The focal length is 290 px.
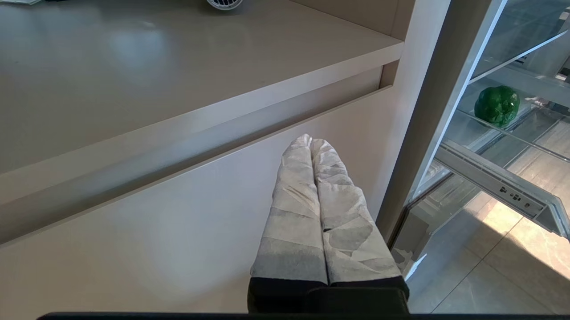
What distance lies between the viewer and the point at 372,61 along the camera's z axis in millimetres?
284

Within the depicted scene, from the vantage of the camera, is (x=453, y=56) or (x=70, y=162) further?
(x=453, y=56)

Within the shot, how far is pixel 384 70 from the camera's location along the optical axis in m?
0.32

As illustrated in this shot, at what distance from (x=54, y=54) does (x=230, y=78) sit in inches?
6.59

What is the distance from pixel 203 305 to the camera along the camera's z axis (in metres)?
0.38

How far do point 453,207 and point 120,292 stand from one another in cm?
54.4

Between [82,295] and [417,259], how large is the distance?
54.5 centimetres

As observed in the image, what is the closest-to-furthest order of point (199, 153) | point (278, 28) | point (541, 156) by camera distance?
point (199, 153), point (278, 28), point (541, 156)

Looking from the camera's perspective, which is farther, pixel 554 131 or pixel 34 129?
pixel 554 131

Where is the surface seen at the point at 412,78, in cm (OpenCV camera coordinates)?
(14.8, -10.0, 34.0)

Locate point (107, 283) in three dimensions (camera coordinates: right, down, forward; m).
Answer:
(-0.158, 0.106, 0.254)

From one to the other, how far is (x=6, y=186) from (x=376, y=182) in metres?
0.43

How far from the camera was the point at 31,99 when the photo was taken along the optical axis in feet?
0.68

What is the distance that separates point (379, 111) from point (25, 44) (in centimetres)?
36.9

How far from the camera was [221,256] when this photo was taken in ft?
1.09

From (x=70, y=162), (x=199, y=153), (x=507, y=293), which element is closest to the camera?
(x=70, y=162)

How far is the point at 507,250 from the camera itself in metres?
1.48

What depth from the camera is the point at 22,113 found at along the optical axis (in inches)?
7.66

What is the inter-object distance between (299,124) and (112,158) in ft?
0.52

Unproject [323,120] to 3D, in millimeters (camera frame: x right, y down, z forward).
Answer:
(37, -44, 292)

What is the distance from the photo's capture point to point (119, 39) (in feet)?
0.94

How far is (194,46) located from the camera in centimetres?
27.5

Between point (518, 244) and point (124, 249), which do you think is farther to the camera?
point (518, 244)
